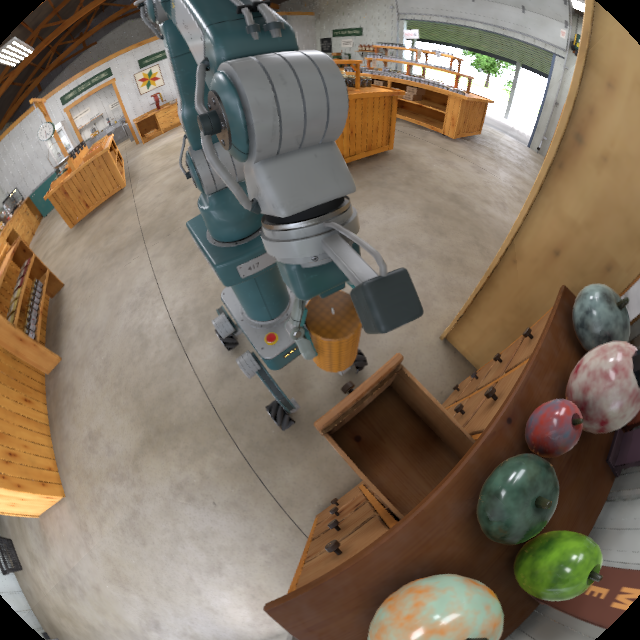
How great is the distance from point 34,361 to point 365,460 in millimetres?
2532

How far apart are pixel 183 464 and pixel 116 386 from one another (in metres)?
0.722

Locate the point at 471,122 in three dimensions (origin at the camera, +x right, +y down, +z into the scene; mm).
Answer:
(2456, -3201, 2714)

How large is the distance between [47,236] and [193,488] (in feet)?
18.457

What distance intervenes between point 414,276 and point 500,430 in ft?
4.253

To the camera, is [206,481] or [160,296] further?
[160,296]

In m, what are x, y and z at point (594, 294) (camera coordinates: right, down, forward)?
(0.605, -0.056, 0.322)

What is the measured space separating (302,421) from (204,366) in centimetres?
61.6

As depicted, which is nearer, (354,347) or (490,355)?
(354,347)

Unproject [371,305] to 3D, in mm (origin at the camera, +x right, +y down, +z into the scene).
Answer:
(21, -6, 103)

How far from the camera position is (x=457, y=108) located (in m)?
2.344

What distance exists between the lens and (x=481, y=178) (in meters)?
2.218

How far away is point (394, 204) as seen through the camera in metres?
1.906

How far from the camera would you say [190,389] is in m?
1.218

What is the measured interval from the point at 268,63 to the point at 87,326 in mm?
2380

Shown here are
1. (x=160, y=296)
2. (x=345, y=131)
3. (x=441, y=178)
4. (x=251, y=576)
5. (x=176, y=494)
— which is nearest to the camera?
(x=251, y=576)

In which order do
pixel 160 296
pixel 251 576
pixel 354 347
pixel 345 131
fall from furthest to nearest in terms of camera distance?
pixel 345 131 → pixel 160 296 → pixel 251 576 → pixel 354 347

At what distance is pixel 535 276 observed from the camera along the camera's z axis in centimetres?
64.0

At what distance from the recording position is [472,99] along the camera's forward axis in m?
2.150

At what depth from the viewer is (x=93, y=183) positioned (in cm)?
230.1

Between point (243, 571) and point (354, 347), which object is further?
point (243, 571)

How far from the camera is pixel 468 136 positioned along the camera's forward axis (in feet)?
10.055

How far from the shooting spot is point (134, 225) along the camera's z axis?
2127 millimetres
